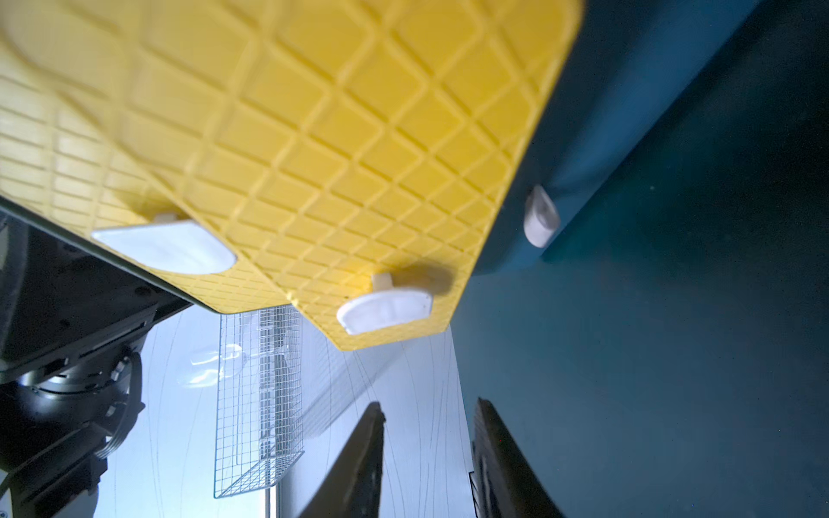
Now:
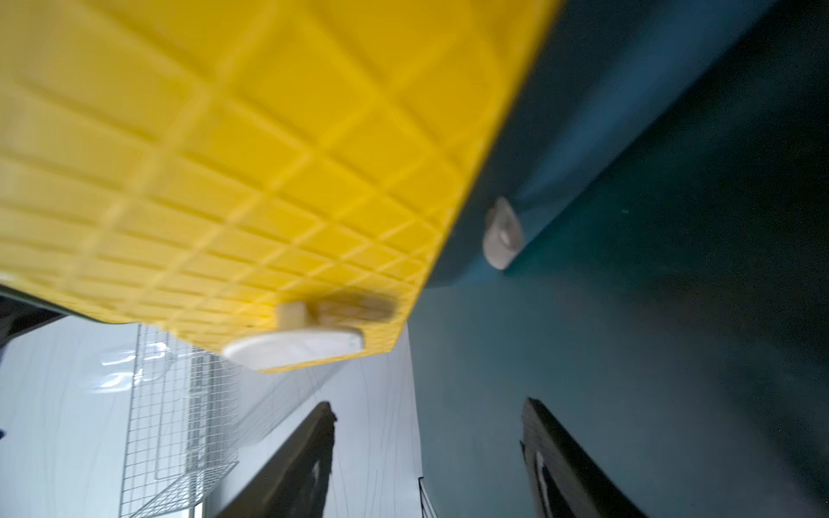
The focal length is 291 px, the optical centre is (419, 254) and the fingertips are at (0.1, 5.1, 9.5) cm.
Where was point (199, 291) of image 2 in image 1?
[327, 262]
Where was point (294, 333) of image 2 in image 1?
[389, 292]
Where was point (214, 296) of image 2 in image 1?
[334, 267]
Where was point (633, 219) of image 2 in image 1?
[658, 196]
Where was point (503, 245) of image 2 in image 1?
[542, 225]
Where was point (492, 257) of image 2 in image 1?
[532, 238]
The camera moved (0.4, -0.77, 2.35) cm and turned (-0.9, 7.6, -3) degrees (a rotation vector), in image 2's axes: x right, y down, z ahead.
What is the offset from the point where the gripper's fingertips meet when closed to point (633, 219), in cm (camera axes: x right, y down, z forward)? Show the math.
In image 1: (658, 196)
Lens distortion: small
Corrected for the turn = (658, 196) rotated by (0.9, -7.6, 3) degrees = (602, 207)
Shift in x = 602 - 633 = -31 px
Pixels from centre = 602 - 419 = 183 px
Depth = (focal length * move right - pixels from centre * move ahead) / shift = (291 * 0.4 - 183 * 2.35) / (-31) = (116.4 - 430.05) / (-31) = -313.65 / (-31) = 10.1 cm
Right of the camera = (x - centre x) * depth / focal length = (633 - 419) * 10.1 / 291 = 7.4 cm
Down from the camera = (y - centre y) * depth / focal length = (219 - 254) * 10.1 / 291 = -1.2 cm
From the fingertips = (right, down, depth) - fingertips = (7.4, -1.2, 10.1) - (0.1, 5.1, 9.5) = (7.3, -6.3, 0.6) cm
Between the fingers? no
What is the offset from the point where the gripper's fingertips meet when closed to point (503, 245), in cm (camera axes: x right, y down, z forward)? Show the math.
In image 1: (542, 225)
Lens distortion: small, but non-square pixels can throw off triangulation
Estimated depth ≈ 10.6 cm
Right of the camera = (x - centre x) * depth / focal length = (503 - 419) * 10.6 / 291 = 3.1 cm
Down from the camera = (y - centre y) * depth / focal length = (245 - 254) * 10.6 / 291 = -0.3 cm
From the fingertips = (right, down, depth) - fingertips = (3.1, -0.3, 10.6) - (0.1, 5.1, 9.5) = (3.0, -5.4, 1.1) cm
Between the fingers? no
